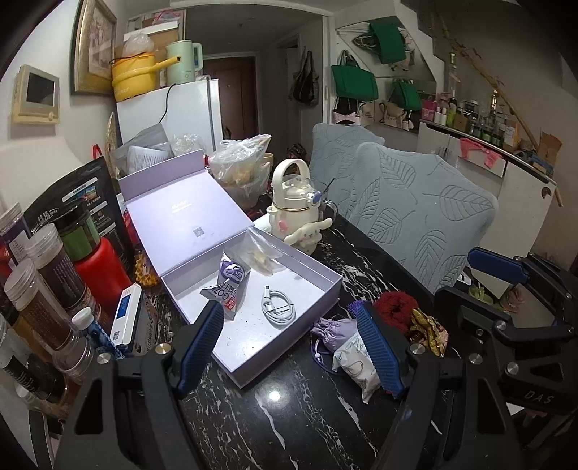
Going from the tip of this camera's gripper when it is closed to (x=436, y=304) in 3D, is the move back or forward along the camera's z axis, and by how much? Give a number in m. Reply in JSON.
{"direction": "back", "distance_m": 0.023}

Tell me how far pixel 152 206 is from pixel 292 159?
31.1 centimetres

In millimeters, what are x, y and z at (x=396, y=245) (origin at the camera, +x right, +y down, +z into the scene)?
(294, 2, 549)

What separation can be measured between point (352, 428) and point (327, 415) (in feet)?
0.122

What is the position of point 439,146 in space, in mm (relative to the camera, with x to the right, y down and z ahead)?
(1118, -728, 1242)

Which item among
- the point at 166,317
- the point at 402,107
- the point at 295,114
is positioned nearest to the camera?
the point at 166,317

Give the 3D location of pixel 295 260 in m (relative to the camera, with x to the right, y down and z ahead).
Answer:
(0.014, 0.028, 0.410)

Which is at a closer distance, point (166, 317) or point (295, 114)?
point (166, 317)

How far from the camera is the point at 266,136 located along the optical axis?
21.92 inches

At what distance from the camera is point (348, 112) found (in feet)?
5.590

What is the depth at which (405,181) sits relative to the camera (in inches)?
20.99

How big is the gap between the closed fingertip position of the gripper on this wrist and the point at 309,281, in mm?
280

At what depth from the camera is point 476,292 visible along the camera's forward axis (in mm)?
1112

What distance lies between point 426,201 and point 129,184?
0.715 meters

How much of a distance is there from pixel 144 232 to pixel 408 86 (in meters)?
2.656

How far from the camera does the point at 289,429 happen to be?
0.204 m

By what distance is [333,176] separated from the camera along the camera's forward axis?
36.58 inches

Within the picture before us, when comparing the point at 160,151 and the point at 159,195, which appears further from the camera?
the point at 160,151

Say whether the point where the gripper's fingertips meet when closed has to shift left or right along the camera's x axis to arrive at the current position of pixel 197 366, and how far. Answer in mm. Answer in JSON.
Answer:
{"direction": "left", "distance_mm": 37}

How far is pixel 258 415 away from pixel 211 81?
1186 mm

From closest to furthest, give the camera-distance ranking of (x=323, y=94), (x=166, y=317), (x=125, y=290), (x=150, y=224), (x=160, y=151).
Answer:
(x=125, y=290), (x=166, y=317), (x=150, y=224), (x=160, y=151), (x=323, y=94)

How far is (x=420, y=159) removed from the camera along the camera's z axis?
1.680 ft

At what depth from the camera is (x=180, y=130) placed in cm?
85.8

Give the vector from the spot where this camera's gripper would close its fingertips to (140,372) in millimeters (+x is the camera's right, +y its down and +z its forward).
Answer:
(-55, 13, -72)

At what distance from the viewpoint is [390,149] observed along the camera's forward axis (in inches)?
22.37

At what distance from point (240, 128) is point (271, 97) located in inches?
33.54

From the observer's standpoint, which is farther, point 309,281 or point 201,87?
point 201,87
